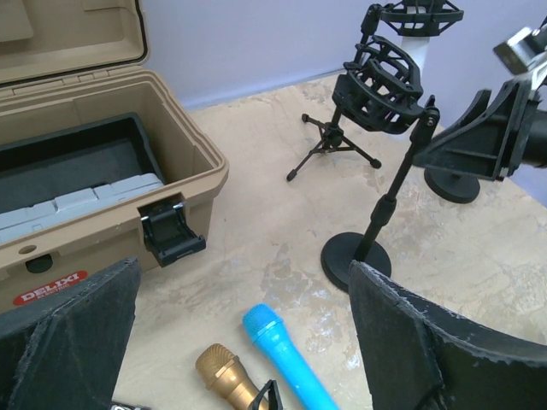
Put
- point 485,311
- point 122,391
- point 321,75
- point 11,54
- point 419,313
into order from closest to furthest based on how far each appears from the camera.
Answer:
point 419,313, point 122,391, point 11,54, point 485,311, point 321,75

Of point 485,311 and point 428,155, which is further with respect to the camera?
point 485,311

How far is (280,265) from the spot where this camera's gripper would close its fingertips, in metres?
0.419

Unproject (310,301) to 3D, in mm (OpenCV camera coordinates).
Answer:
(53, 140, 529)

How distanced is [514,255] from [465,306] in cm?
16.5

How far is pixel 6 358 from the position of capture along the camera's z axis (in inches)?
2.62

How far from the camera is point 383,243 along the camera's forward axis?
61.9 cm

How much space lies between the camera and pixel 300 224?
0.616 meters

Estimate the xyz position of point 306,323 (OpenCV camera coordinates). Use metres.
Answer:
(0.045, 0.164, 0.508)

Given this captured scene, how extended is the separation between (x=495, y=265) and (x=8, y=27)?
78.4 centimetres

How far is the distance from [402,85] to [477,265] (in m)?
0.418

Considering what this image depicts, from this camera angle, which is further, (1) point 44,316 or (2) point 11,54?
(2) point 11,54

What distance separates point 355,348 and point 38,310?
0.473 metres

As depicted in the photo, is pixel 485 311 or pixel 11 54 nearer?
pixel 11 54

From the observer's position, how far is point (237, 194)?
0.636 m

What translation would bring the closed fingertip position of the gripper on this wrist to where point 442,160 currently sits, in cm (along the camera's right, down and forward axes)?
(18.6, -7.2, 23.4)

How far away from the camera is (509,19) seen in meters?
0.712

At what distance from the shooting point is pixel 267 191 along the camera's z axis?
2.137ft

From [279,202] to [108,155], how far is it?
283 millimetres

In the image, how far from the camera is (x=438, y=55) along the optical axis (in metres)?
0.851

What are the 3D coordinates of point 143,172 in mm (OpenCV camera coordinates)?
(-197, -48, 550)

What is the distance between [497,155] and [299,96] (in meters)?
0.550

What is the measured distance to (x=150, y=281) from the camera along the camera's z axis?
1.664 feet

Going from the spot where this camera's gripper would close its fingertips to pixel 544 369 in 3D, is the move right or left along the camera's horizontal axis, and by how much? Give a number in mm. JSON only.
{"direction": "right", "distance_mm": 48}

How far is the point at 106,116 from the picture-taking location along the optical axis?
521 millimetres

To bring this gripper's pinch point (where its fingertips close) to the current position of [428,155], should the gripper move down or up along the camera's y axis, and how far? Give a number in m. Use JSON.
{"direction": "up", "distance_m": 0.077}

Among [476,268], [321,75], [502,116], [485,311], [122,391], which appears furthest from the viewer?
[321,75]
